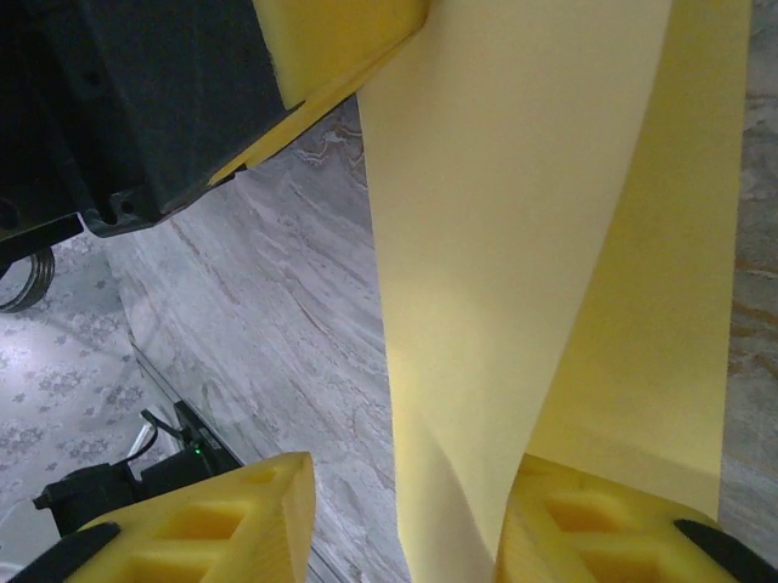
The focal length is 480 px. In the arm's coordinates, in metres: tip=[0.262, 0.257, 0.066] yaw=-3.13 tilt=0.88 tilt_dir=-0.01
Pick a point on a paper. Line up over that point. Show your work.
Paper: at (501, 122)
Where the gripper would land: (544, 375)
Gap right in the picture ~ -0.018 m
Gap up in the picture ~ 0.061 m
Picture right, in the arm's axes = (cos(yaw), sin(yaw)) = (cos(-3.13), sin(-3.13)) = (-1.000, -0.012)
Picture up, in the arm's axes = (-sin(yaw), cos(yaw)) = (0.012, -1.000)
Move = gap right * picture right + gap up * picture up = -0.018 * (-1.000, -0.012) + 0.061 * (0.012, -1.000) = (0.019, -0.061) m
New position = tip + move = (0.262, 0.257) + (0.019, -0.061) = (0.281, 0.196) m
Length of the move = sqrt(0.019**2 + (-0.061)**2) = 0.064 m
Lined up before moving (within 0.02 m)? 0.064 >= 0.02, so no
